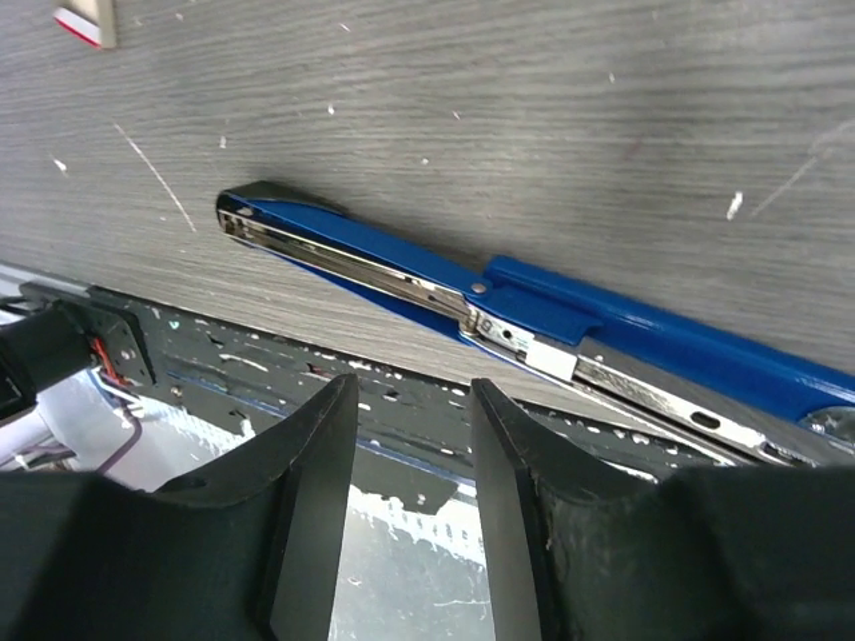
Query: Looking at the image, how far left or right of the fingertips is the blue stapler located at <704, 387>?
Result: Right by 4 in
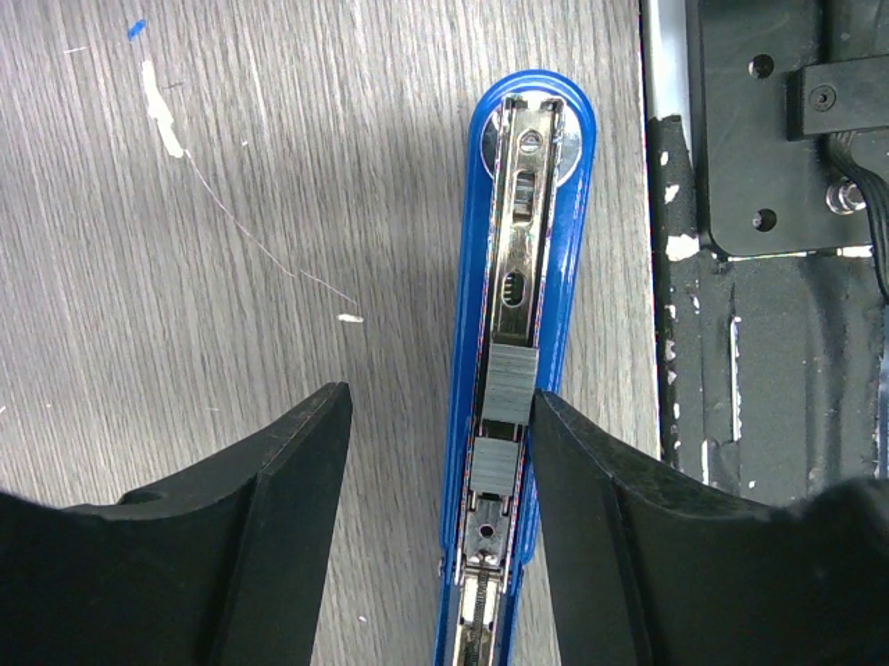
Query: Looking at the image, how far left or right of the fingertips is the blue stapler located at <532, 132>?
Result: Right by 1 in
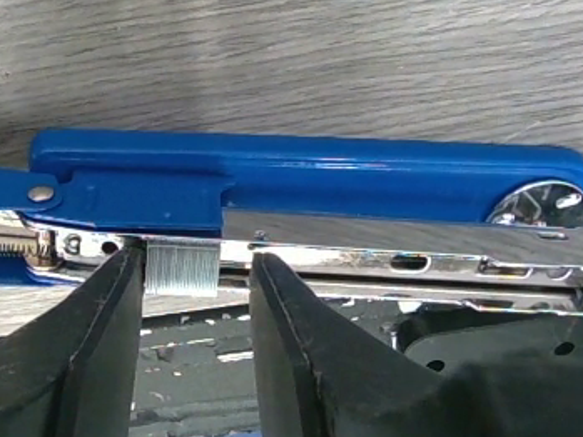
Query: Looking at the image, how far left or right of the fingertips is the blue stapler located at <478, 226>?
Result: Right by 3 in
